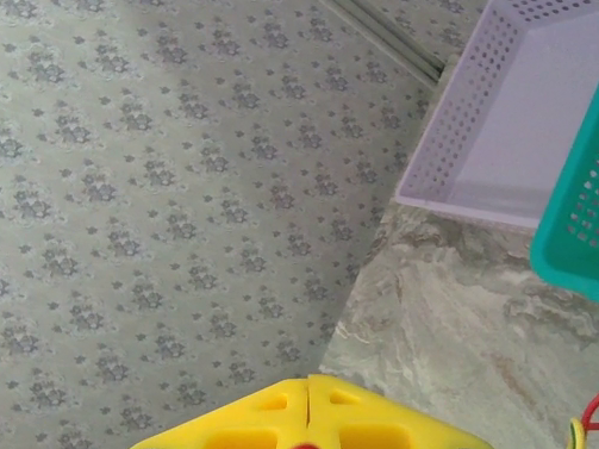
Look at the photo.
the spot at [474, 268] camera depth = 57.6 cm
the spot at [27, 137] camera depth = 62.2 cm
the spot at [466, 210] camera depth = 51.2 cm
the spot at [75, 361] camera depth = 66.0 cm
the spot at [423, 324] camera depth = 60.7 cm
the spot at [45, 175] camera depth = 63.3 cm
